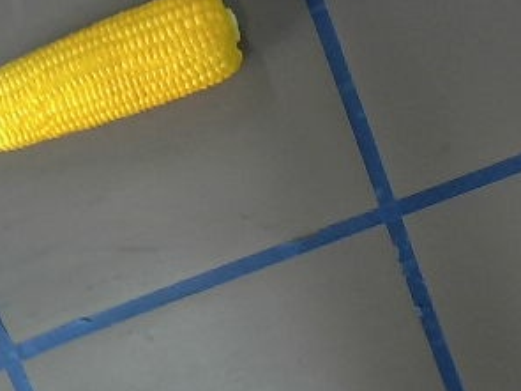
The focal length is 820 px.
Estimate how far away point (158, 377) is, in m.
0.48
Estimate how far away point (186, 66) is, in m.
0.42
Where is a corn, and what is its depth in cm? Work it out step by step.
Location: (163, 50)
Opposite edges: (63, 39), (95, 127)
Apparent span = √((95 − 63)² + (127 − 39)²) = 94 px
Physical span ≈ 4.8 cm
Depth = focal length × physical span ÷ apparent span = 820 × 4.8 ÷ 94 = 41.9 cm
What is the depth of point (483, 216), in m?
0.47
